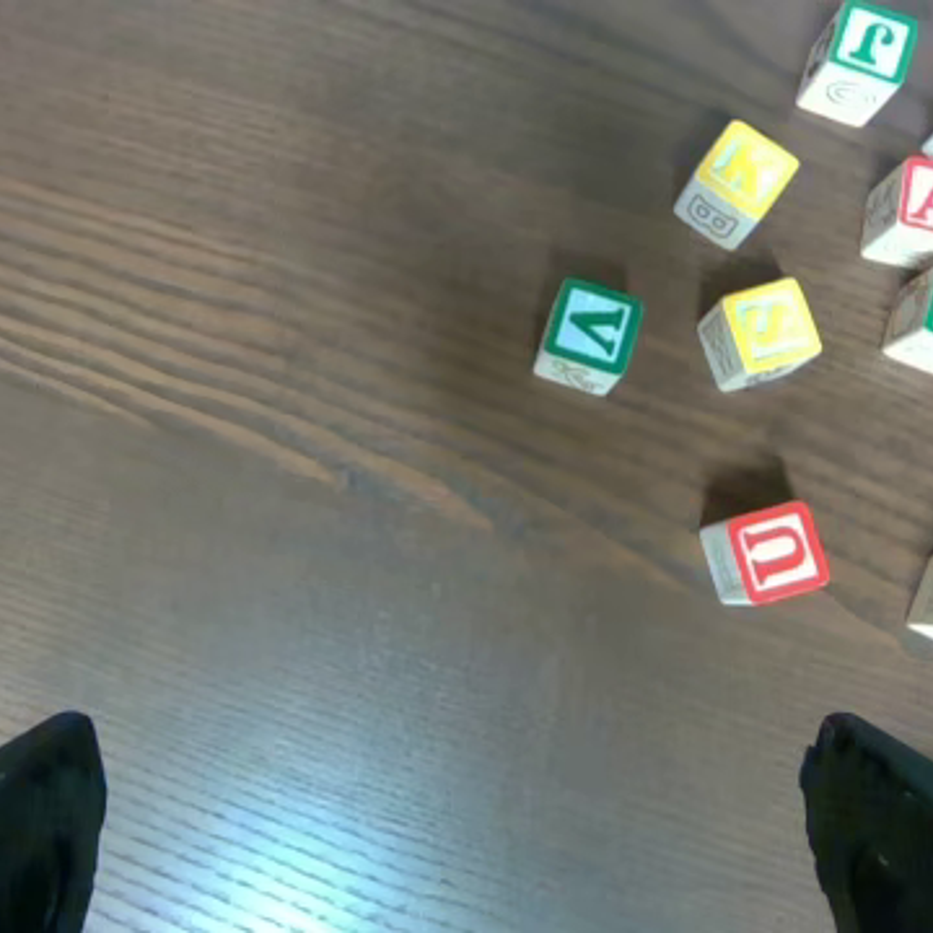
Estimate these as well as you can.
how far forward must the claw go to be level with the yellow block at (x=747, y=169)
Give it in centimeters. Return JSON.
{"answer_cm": 25.7}
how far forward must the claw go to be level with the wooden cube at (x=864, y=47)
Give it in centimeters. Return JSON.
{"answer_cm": 28.9}
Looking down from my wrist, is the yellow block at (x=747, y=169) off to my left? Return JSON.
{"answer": false}
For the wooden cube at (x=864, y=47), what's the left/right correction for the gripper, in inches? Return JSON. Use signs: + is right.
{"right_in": 6.3}
